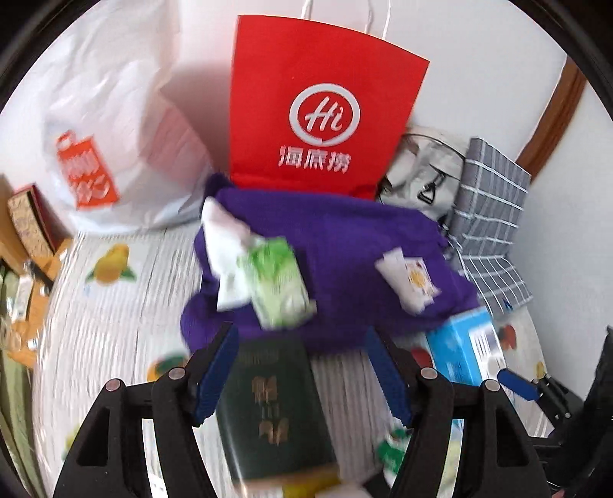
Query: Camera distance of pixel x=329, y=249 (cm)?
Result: 31.5 centimeters
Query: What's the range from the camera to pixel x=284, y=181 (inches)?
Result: 12.5 inches
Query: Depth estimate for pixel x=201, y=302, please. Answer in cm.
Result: 20.0 centimeters
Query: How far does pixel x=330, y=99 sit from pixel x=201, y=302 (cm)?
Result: 25.8 centimeters
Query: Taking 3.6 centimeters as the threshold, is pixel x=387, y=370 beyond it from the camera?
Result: yes
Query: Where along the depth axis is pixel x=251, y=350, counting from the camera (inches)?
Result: 6.5 inches
